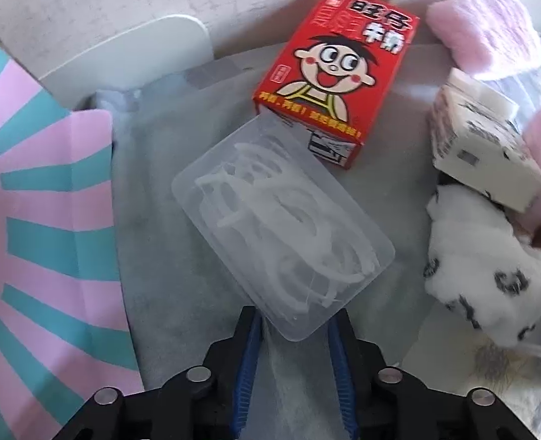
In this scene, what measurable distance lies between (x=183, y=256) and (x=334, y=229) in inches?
2.32

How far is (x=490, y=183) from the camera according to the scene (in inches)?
3.75

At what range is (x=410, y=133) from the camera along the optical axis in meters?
0.13

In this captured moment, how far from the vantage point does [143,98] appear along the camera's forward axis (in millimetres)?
144

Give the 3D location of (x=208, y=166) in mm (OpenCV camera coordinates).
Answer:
(-25, -22, 122)

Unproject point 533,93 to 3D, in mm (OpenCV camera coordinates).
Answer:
(176, -96, 143)

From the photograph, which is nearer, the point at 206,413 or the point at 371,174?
the point at 206,413

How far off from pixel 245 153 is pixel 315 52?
0.05 metres

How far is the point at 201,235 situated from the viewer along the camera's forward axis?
119 mm

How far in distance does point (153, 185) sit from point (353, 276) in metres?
0.09

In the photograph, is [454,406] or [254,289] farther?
[254,289]

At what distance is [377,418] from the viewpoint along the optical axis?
60mm

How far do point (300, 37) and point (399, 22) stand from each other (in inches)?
1.92

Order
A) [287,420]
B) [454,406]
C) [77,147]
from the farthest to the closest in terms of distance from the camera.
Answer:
[77,147] → [287,420] → [454,406]

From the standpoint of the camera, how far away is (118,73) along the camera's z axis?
146 mm

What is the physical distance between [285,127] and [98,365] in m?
0.12

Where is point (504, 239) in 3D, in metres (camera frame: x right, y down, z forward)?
(0.083, 0.005, 0.088)

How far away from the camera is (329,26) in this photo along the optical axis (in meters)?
0.12

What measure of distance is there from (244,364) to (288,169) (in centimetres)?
7.2

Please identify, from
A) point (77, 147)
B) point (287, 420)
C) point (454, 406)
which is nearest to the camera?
point (454, 406)

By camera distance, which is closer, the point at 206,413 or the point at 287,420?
the point at 206,413

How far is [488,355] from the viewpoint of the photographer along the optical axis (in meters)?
0.10

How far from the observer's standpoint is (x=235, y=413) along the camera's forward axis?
6.5 cm
